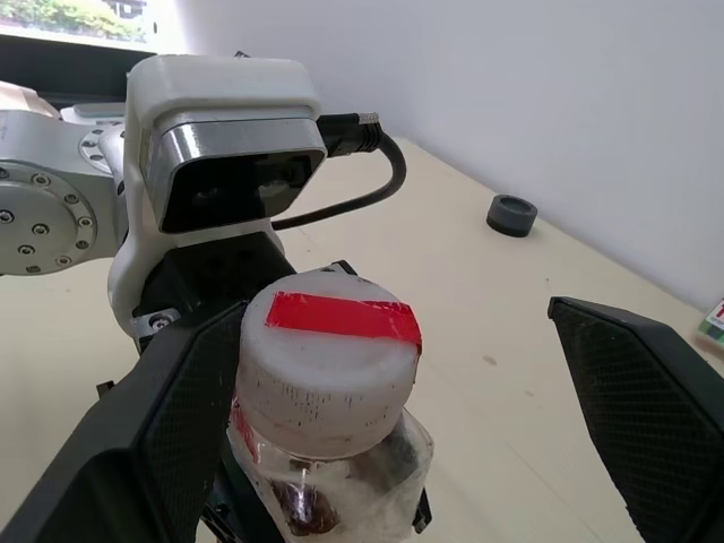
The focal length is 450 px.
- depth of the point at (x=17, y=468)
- 0.231m
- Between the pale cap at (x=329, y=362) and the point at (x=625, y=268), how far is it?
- 0.624m
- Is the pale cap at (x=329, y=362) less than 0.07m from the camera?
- nope
